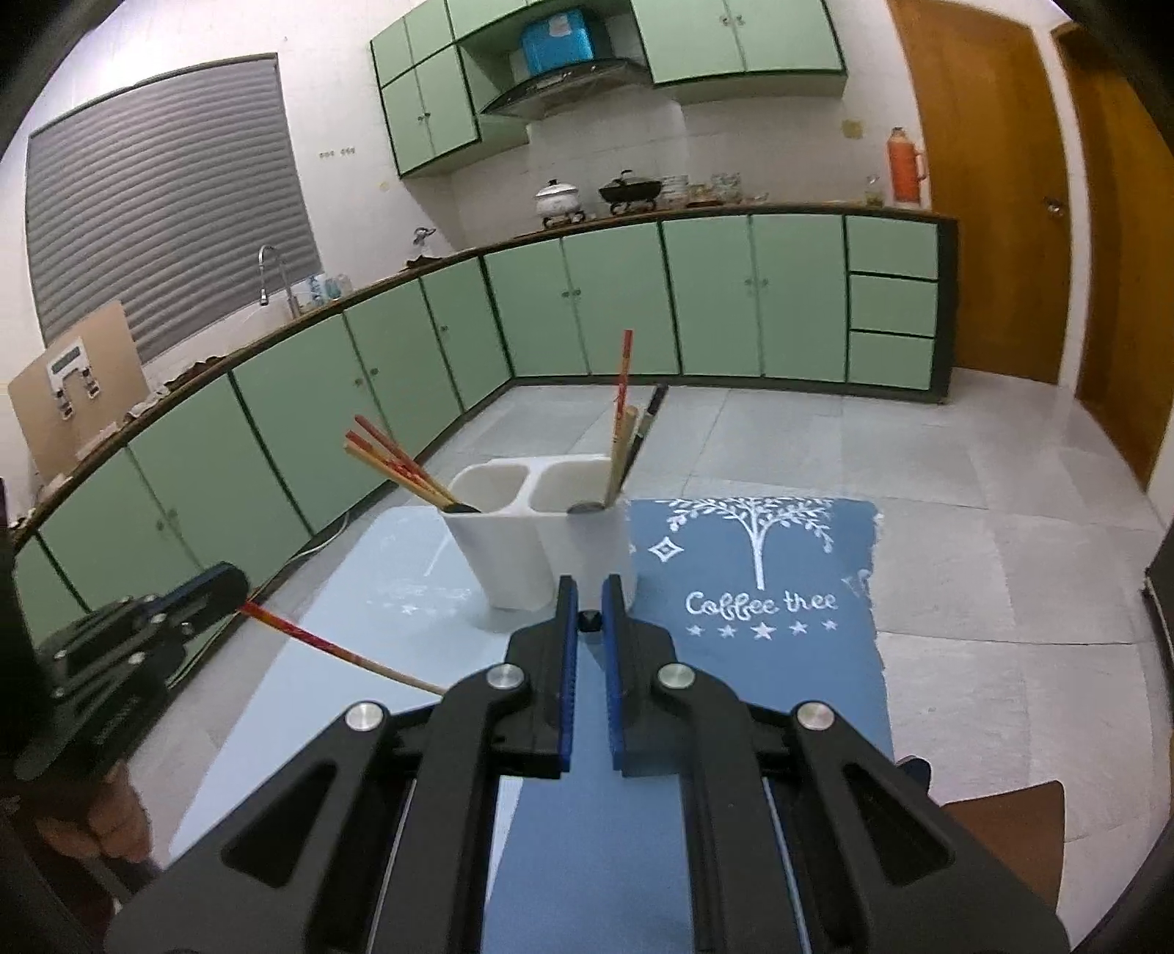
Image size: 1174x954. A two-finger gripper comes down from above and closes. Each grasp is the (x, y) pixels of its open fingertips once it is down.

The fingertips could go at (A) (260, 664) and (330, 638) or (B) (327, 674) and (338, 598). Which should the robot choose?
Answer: A

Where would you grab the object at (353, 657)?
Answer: [[284, 675], [306, 583]]

